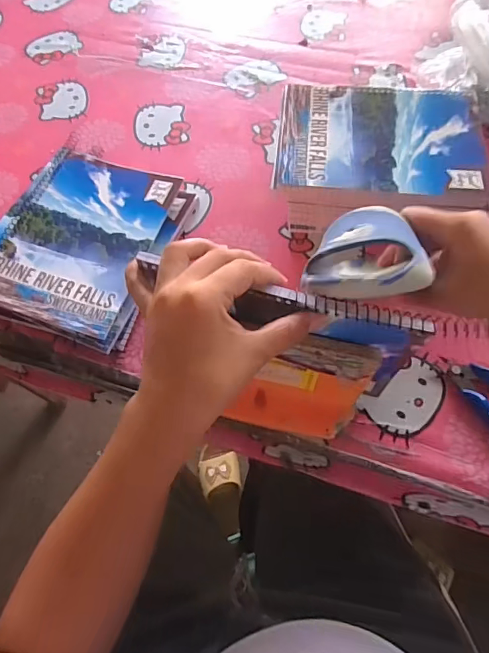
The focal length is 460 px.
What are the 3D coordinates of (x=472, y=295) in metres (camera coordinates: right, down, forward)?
(0.159, -0.024, 0.328)

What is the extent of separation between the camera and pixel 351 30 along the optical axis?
25.96 inches

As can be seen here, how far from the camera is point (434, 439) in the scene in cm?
41.4

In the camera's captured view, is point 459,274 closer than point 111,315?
Yes

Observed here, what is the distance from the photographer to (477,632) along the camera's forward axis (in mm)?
1121

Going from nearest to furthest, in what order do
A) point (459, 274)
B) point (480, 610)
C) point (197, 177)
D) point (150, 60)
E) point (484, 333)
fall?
point (459, 274) < point (484, 333) < point (197, 177) < point (150, 60) < point (480, 610)

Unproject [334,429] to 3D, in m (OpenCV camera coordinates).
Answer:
(0.076, 0.086, 0.406)

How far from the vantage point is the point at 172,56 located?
25.04 inches

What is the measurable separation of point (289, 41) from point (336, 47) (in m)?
0.071

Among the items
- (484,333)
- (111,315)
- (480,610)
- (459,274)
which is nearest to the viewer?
(459,274)

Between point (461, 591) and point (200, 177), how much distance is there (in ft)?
3.760

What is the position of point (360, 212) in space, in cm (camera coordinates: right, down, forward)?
(8.8, -8.8, 34.6)

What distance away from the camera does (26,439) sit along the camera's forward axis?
4.517 feet

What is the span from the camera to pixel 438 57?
1.984ft

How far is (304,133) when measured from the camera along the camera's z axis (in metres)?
0.457

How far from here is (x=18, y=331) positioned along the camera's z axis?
17.84 inches

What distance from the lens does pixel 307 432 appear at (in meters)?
0.405

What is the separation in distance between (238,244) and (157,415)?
0.917 ft

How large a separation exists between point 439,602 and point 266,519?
0.664ft

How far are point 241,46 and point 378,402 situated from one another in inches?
21.54

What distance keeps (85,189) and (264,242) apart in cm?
20.6

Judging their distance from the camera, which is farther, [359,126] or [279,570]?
[279,570]

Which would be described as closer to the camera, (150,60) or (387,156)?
(387,156)
